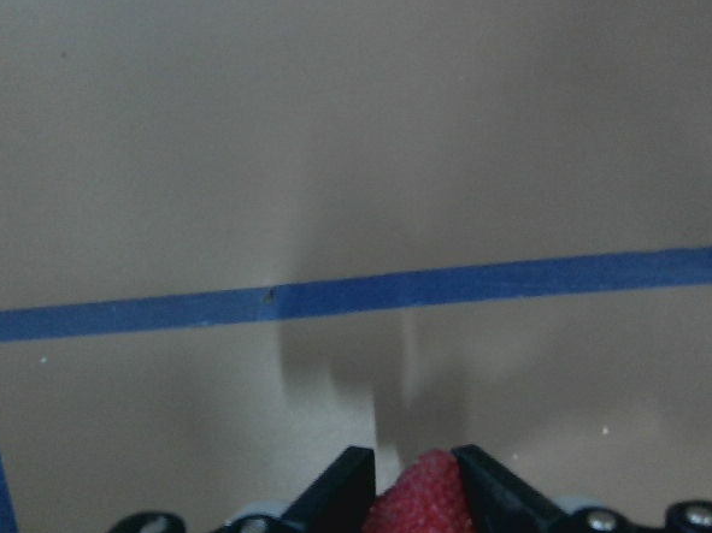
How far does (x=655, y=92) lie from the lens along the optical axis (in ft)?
0.420

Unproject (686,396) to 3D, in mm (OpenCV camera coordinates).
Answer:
(84, 33, 140)

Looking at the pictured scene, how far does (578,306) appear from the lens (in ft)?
0.456

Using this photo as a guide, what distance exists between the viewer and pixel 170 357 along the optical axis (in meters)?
0.157

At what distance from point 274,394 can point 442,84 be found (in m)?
0.092

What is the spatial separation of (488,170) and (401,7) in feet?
0.143

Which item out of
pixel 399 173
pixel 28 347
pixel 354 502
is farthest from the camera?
pixel 28 347

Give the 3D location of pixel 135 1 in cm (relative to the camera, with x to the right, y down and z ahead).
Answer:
(-5.5, -6.6, 14.1)

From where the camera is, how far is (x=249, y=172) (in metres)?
0.145

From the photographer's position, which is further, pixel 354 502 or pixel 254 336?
pixel 254 336

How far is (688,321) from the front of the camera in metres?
0.136

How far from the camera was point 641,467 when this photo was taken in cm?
14.4

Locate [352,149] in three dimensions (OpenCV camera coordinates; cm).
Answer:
(-0.1, -2.9, 14.0)

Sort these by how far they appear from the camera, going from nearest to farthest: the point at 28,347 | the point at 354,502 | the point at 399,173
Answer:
the point at 354,502
the point at 399,173
the point at 28,347

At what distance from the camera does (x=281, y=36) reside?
0.137 meters

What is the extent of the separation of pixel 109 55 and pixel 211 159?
0.121ft

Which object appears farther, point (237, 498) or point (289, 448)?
point (289, 448)

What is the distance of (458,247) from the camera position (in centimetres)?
14.1

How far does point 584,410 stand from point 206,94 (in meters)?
0.127

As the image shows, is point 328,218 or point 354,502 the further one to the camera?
point 328,218

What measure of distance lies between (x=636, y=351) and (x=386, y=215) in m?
0.072

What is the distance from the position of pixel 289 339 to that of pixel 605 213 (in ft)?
0.284

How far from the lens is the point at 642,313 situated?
137mm
